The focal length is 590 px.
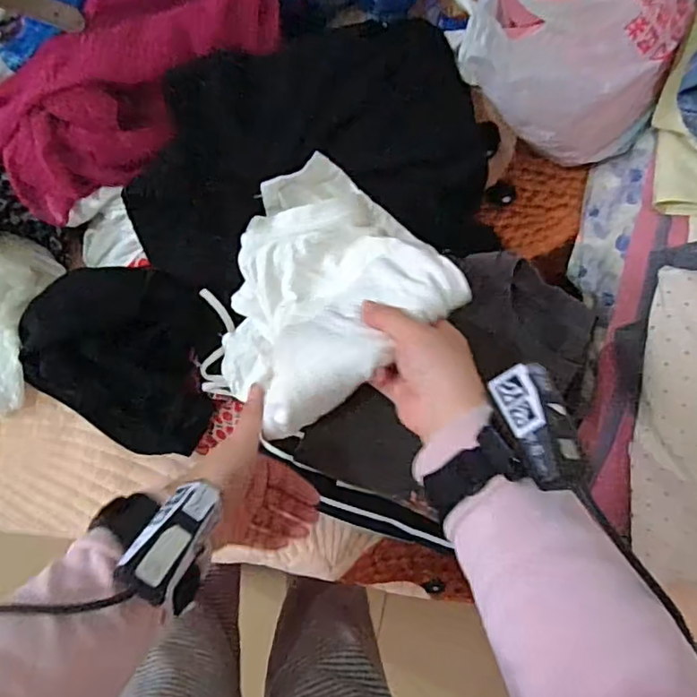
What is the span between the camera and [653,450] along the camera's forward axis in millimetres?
522

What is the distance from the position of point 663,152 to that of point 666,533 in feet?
1.204

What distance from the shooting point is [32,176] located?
0.506 metres

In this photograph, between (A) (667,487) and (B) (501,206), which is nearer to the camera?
(A) (667,487)

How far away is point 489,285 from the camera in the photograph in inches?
19.83

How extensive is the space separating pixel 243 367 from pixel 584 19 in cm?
42.2

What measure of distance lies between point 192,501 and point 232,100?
341 millimetres

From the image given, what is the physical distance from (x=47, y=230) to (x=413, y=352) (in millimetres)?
395

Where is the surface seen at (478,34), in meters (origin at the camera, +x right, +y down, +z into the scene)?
(0.101, -0.244, 0.456)

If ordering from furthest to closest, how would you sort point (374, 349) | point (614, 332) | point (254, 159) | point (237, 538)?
1. point (614, 332)
2. point (254, 159)
3. point (237, 538)
4. point (374, 349)

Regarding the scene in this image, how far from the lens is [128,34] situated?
1.559 ft

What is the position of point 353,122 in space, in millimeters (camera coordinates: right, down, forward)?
(5, -207, 539)

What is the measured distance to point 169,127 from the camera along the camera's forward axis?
50.8 centimetres

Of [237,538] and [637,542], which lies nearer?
[237,538]

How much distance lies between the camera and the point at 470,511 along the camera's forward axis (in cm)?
34.0

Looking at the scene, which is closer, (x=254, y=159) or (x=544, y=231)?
(x=254, y=159)

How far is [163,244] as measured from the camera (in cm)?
54.7

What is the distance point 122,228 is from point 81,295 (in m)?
0.074

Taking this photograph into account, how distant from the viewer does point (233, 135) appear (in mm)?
520

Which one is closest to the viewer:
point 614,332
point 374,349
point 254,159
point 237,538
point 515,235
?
point 374,349

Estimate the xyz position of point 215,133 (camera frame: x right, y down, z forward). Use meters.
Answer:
(-0.117, -0.190, 0.518)

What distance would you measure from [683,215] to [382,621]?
930 mm

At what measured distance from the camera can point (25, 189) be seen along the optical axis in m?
0.517
